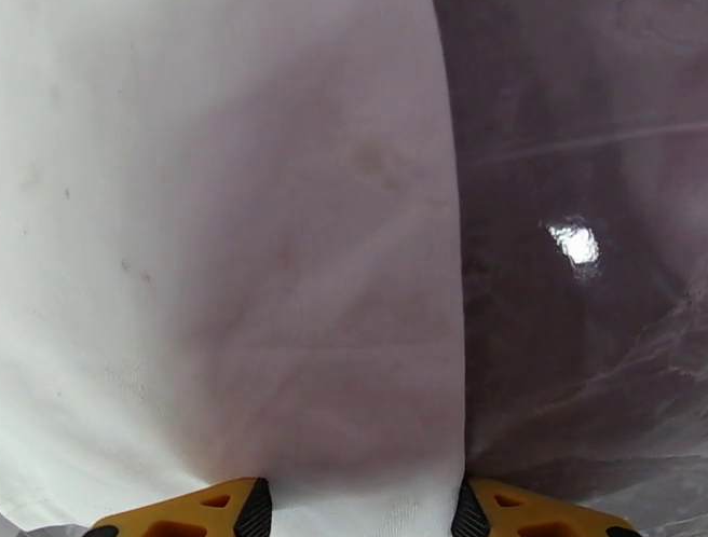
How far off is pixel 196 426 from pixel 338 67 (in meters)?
0.076

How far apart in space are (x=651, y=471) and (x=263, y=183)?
102 mm

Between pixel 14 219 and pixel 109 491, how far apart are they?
8.9cm

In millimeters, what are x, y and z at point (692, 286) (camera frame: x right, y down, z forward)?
(57, 3, 60)

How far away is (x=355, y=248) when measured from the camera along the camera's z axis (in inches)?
2.64

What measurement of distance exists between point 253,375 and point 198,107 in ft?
0.157

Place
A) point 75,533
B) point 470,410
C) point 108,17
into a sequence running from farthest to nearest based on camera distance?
point 75,533 > point 470,410 > point 108,17

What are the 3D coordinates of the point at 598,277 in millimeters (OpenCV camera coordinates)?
(37, 1, 63)

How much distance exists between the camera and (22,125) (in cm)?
6.7

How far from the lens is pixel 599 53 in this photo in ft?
0.161

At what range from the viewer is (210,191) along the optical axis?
0.219 feet

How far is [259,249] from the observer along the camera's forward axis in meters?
0.070

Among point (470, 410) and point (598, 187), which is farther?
point (470, 410)

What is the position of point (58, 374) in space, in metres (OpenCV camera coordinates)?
(-0.075, 0.027, 0.094)

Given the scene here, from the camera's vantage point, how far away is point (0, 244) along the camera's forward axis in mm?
80

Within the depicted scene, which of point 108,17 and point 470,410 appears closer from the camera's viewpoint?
point 108,17

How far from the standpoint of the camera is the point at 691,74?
46 millimetres

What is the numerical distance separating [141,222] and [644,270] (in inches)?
3.26

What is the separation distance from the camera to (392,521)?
0.306ft

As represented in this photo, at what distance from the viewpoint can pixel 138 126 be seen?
0.064m

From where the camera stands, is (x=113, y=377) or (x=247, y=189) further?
(x=113, y=377)

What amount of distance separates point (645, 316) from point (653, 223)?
1.6cm

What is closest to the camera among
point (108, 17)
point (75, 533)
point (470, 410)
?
point (108, 17)
